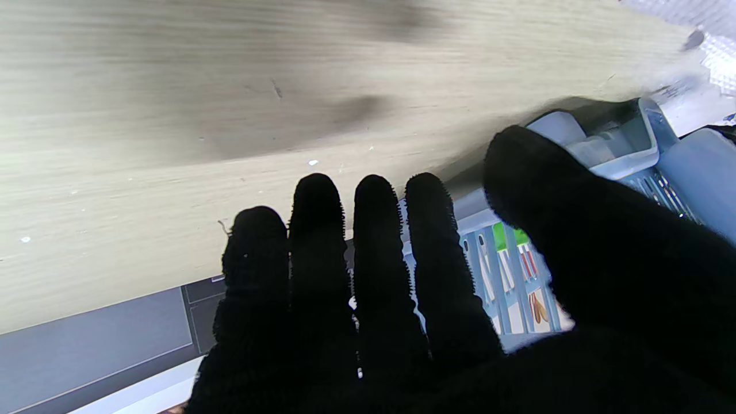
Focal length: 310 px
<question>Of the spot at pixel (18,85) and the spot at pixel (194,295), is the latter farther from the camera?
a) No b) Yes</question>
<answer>b) Yes</answer>
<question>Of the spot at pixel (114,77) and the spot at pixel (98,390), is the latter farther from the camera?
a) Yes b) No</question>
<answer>a) Yes</answer>
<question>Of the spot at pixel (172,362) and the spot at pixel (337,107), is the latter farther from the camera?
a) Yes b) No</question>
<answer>b) No</answer>
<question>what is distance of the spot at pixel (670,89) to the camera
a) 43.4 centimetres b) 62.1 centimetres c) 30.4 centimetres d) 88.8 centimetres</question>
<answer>c) 30.4 centimetres</answer>
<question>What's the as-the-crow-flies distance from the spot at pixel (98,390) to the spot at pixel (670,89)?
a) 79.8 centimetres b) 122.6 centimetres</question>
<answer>a) 79.8 centimetres</answer>
